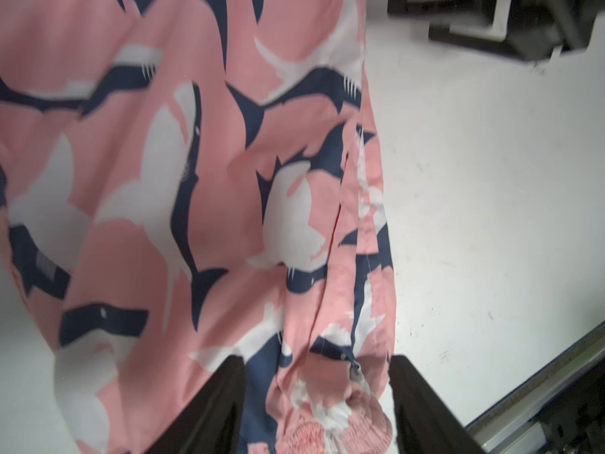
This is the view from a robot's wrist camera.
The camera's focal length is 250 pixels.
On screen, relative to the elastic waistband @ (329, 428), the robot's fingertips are higher.
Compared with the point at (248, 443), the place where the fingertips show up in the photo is higher.
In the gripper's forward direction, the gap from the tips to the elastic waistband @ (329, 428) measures 2.7 cm.
